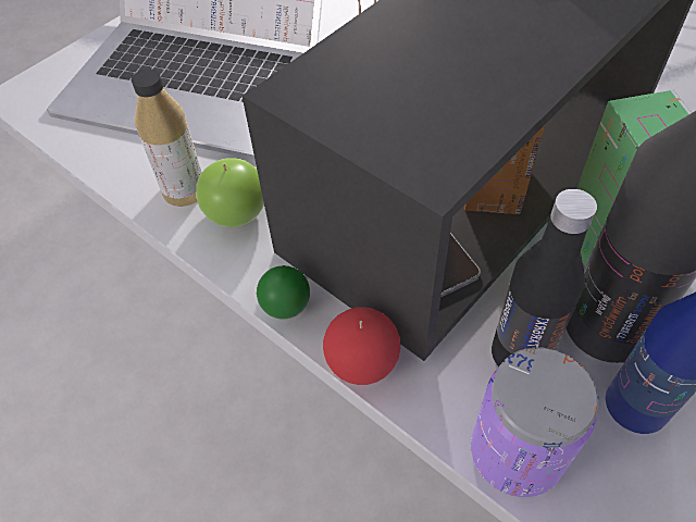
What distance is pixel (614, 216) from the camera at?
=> 55.0 centimeters
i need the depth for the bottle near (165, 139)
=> 72.3 centimeters
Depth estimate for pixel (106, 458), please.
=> 130.5 centimeters
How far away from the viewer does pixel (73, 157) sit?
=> 86.9 centimeters
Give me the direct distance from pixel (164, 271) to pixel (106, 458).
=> 45.6 centimeters
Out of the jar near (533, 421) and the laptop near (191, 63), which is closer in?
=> The jar
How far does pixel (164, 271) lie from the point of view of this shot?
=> 157.3 centimeters
